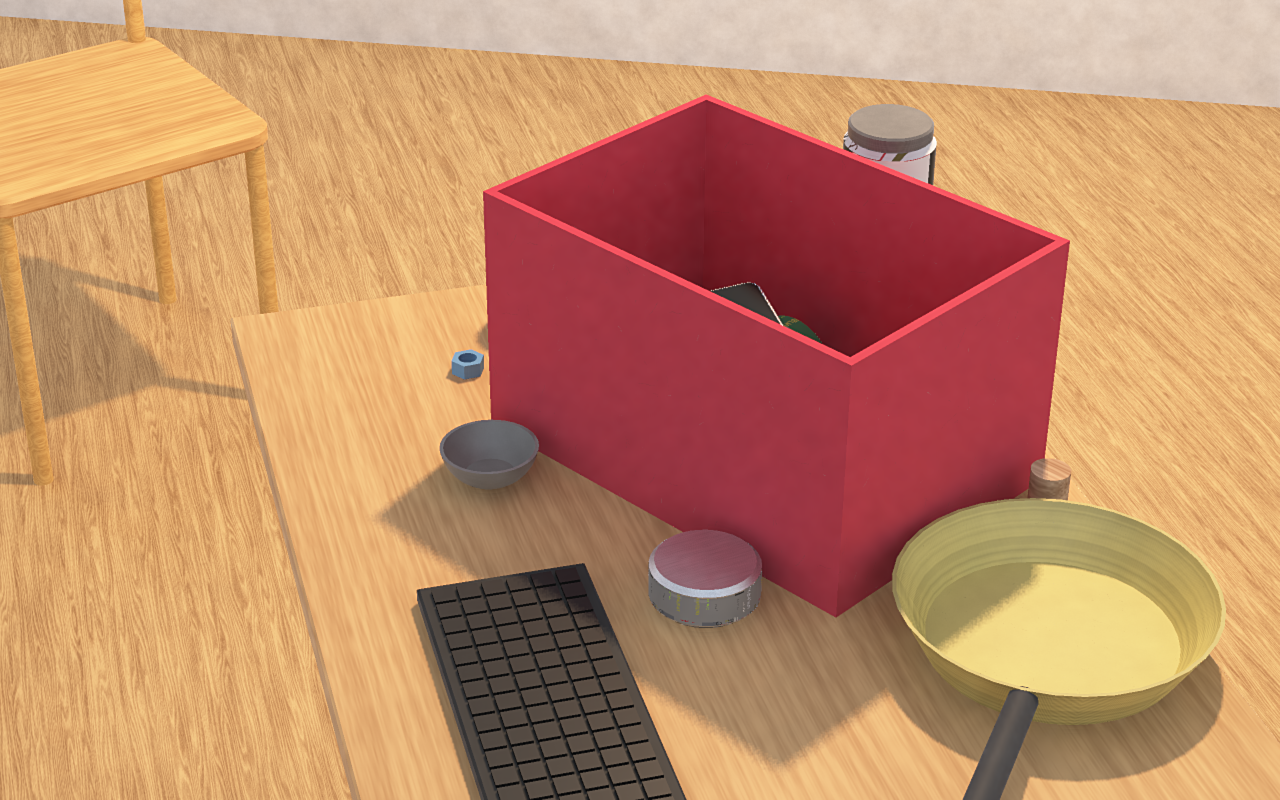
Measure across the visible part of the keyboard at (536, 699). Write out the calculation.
Physical size ≈ 13.3 cm
Endpoints: (457, 725), (629, 669)
Size in pixels = √((629 - 457)² + (725 - 669)²) = 181 px
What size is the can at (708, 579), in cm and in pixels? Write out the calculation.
Physical size ≈ 8.4 cm
Endpoints: (648, 579), (761, 579)
Size in pixels = 761 - 648 = 113 px
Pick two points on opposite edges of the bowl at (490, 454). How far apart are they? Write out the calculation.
Physical size ≈ 7.7 cm
Endpoints: (441, 454), (536, 454)
Size in pixels = 536 - 441 = 95 px
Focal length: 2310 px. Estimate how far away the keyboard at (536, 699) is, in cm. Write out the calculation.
Depth = focal length × physical size / size in pixels = 2310 × 13.3 / 181 = 169.7 cm
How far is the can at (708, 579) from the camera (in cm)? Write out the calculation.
Depth = focal length × physical size / size in pixels = 2310 × 8.4 / 113 = 171.7 cm
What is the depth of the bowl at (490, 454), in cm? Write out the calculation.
Depth = focal length × physical size / size in pixels = 2310 × 7.7 / 95 = 187.2 cm
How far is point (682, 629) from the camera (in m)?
1.712
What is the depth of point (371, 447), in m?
1.920
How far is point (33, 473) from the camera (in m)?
3.330
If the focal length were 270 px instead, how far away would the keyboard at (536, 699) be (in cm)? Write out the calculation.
Depth = focal length × physical size / size in pixels = 270 × 13.3 / 181 = 19.8 cm
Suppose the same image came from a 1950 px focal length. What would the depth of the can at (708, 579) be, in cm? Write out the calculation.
Depth = focal length × physical size / size in pixels = 1950 × 8.4 / 113 = 145.0 cm
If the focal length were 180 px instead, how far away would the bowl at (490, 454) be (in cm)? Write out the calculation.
Depth = focal length × physical size / size in pixels = 180 × 7.7 / 95 = 14.6 cm
